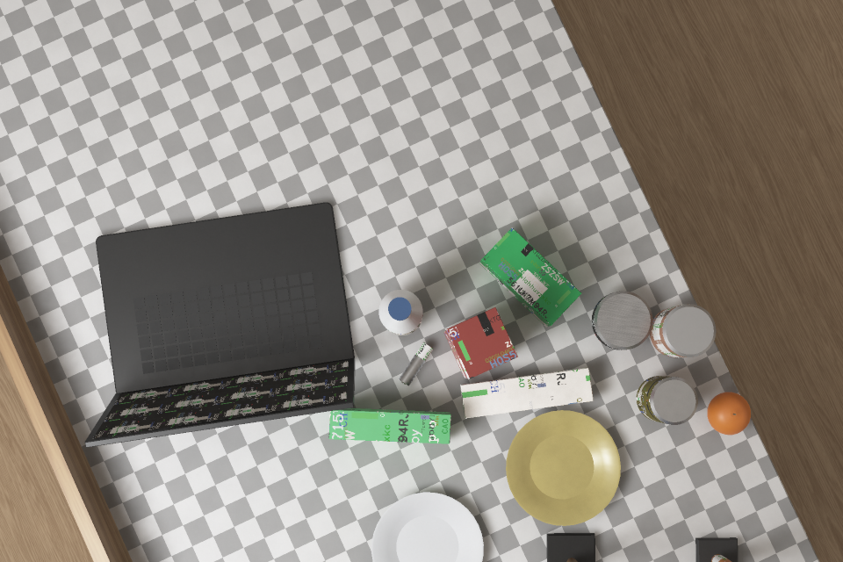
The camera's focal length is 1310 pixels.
**Question:** what is distance of the battery at x=415, y=363 to the camera
A. 1.00m
B. 0.28m
C. 1.89m
D. 0.53m
**Answer:** C. 1.89m

**Question:** How far is the plate at x=563, y=468 from where the picture was taken?
A. 1.90m
B. 0.87m
**Answer:** A. 1.90m

**Question:** Estimate how far from the lens the bottle at x=400, y=312 is.
A. 5.06m
B. 2.92m
C. 1.69m
D. 8.78m
**Answer:** C. 1.69m

**Question:** What is the depth value of the can at x=667, y=399?
A. 3.26m
B. 10.83m
C. 1.79m
D. 5.94m
**Answer:** C. 1.79m

